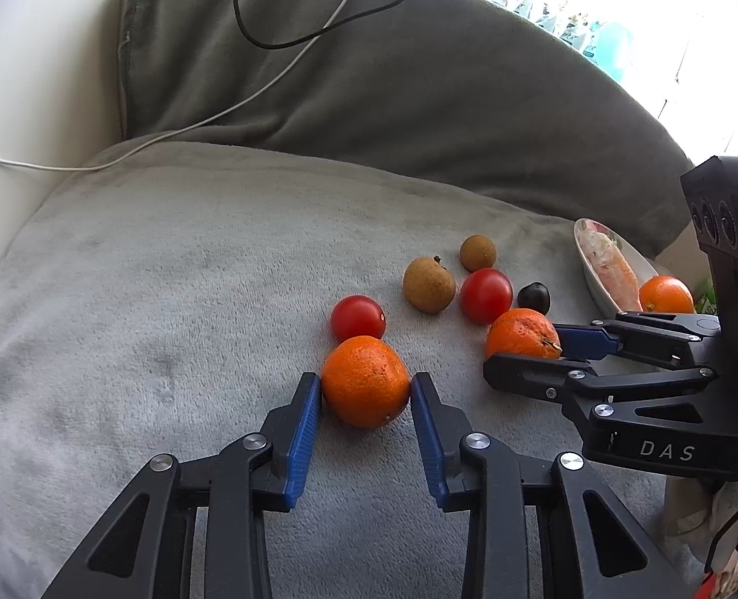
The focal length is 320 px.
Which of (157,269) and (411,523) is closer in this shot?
(411,523)

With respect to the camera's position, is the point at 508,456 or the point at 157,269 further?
the point at 157,269

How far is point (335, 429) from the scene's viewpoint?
11.9 cm

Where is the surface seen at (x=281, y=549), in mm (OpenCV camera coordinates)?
(-30, 86, 81)

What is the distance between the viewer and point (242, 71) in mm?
217

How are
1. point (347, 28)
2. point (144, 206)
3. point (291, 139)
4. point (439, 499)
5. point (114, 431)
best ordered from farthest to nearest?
point (291, 139), point (347, 28), point (144, 206), point (114, 431), point (439, 499)

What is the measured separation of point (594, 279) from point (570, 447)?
0.431 feet

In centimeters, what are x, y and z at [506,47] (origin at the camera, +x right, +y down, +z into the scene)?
(12.7, -23.2, 20.3)

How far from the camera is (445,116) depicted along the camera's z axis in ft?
0.860

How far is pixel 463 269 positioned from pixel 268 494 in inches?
7.03

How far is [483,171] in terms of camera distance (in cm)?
30.7

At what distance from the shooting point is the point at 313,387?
10.8cm

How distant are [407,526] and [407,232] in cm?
17.7

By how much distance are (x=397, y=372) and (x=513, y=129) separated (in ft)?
0.944

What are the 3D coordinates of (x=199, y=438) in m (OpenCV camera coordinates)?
(-0.064, 0.053, 0.100)

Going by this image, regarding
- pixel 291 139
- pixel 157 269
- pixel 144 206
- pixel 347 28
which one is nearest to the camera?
pixel 157 269

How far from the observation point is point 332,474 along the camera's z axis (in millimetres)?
106

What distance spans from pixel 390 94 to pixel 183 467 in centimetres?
30.1

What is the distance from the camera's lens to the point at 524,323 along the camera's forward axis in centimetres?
14.3

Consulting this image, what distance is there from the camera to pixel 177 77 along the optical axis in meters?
0.204

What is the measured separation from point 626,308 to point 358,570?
24.8 centimetres

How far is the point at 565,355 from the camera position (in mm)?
159

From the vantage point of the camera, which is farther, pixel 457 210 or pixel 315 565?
pixel 457 210
